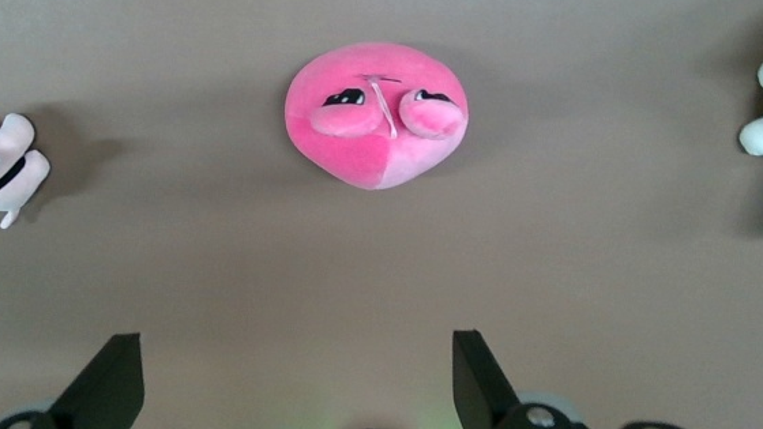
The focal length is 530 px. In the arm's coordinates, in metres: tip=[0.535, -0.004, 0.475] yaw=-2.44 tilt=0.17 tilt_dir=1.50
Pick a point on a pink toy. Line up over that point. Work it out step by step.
Pink toy: pixel (376, 112)
Where the gripper would land: (357, 139)
Offset right in the image ~ 0.016 m
Offset up in the image ~ 0.022 m
Image right, in the arm's axes = (cos(yaw), sin(yaw)) = (cos(-2.44), sin(-2.44)) = (-0.764, -0.645)
Image up, in the arm's axes = (-sin(yaw), cos(yaw)) = (0.645, -0.764)
Move = offset right * image right + offset up * image up = 0.016 * (-0.764, -0.645) + 0.022 * (0.645, -0.764) = (0.002, -0.027) m
New position = tip + move = (0.535, -0.004) + (0.002, -0.027) = (0.537, -0.031) m
Length of the move = sqrt(0.002**2 + (-0.027)**2) = 0.027 m
Lined up to begin with (within 0.02 m)? 0.027 >= 0.02, so no
